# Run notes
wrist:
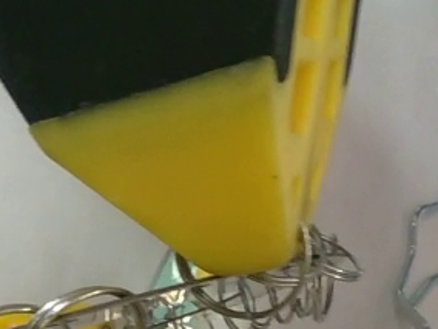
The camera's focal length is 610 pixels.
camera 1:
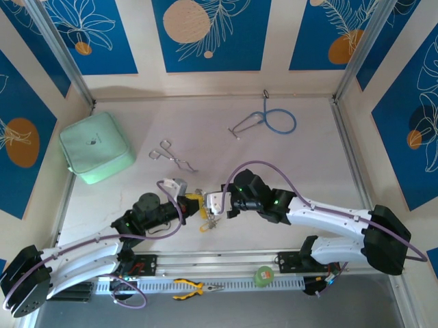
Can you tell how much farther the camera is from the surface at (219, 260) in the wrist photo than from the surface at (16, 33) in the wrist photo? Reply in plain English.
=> My estimate is 23 millimeters.
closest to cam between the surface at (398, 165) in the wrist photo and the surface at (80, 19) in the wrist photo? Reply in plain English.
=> Going with the surface at (80, 19) in the wrist photo.
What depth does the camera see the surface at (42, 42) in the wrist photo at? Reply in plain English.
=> The depth is 71 millimeters.
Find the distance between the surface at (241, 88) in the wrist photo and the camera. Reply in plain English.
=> Estimated at 67 millimeters.
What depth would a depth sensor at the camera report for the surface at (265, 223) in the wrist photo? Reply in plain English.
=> Maybe 86 millimeters.
